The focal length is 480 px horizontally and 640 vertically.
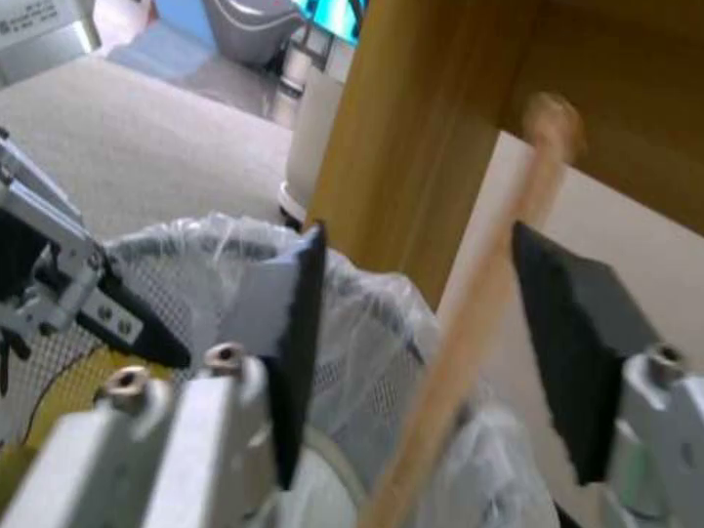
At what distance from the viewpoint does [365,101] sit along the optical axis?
57.7 cm

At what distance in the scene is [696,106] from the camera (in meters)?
0.641

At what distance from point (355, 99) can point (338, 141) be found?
1.70 inches

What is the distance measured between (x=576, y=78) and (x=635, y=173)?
0.498ft

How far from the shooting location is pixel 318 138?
1.793 m

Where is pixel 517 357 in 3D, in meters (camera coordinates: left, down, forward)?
(-0.385, 0.162, 1.070)

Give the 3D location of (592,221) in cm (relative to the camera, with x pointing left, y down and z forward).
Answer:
(-50.6, -6.8, 95.9)

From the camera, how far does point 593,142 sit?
29.48 inches

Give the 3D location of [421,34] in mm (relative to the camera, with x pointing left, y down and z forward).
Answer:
(-90, -222, 602)

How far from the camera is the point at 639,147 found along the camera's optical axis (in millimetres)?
699

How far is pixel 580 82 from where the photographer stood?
0.753m

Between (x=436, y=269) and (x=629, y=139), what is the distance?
1.140ft

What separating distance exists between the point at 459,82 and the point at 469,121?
0.227 feet

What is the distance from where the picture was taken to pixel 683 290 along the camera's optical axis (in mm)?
847

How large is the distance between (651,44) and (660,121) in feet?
0.289

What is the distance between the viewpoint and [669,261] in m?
0.865

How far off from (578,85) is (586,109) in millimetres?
34

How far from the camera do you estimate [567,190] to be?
3.204 ft

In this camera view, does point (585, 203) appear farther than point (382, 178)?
Yes

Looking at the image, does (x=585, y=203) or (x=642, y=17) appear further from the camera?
(x=585, y=203)
